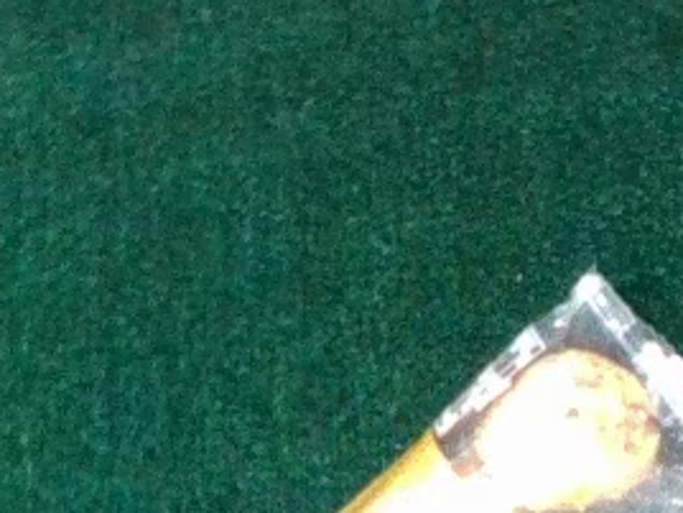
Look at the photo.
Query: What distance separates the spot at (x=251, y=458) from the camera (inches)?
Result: 14.2in
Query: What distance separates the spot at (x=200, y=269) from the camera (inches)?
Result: 14.5in
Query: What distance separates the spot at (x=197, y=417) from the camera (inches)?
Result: 14.4in
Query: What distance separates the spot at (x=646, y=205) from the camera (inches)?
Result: 13.3in
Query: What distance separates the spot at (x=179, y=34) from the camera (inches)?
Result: 14.7in
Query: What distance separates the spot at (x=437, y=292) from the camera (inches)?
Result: 13.8in
